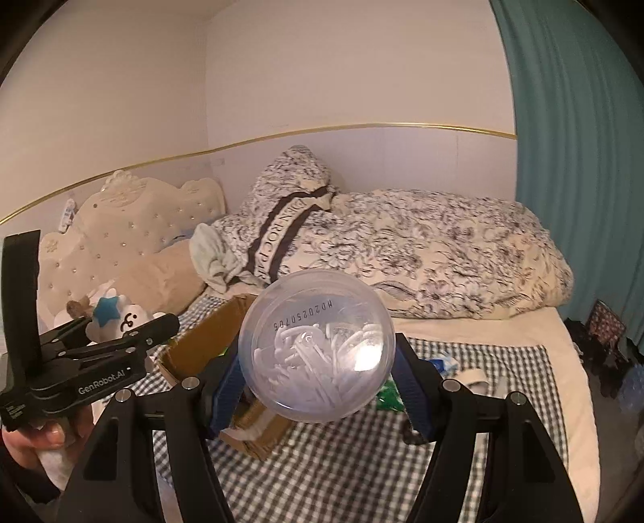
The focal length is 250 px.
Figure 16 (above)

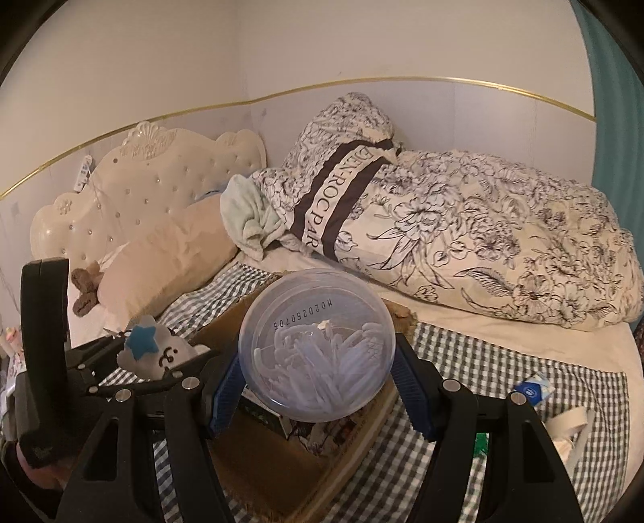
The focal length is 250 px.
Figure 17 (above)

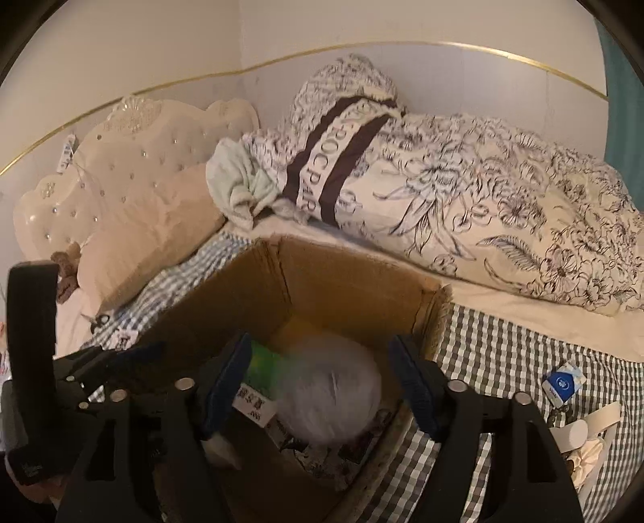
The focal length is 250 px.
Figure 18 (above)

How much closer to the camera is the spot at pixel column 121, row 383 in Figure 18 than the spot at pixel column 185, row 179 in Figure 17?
100.7 centimeters

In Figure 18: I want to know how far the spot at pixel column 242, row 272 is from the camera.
about 28.2 centimeters

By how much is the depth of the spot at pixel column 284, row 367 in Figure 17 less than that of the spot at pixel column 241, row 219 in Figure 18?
53.2 centimeters

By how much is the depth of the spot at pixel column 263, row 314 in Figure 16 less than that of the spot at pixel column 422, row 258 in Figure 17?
37.1 centimeters

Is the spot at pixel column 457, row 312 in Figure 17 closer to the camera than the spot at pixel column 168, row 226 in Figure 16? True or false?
true

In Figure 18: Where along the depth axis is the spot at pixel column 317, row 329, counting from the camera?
about 36.0 centimeters

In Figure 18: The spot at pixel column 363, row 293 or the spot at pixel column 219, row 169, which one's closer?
the spot at pixel column 363, row 293

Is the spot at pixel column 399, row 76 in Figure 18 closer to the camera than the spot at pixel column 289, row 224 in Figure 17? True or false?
false

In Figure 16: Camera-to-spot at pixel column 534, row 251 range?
about 56.8 centimeters

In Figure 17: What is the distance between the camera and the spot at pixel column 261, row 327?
about 9.5 centimeters

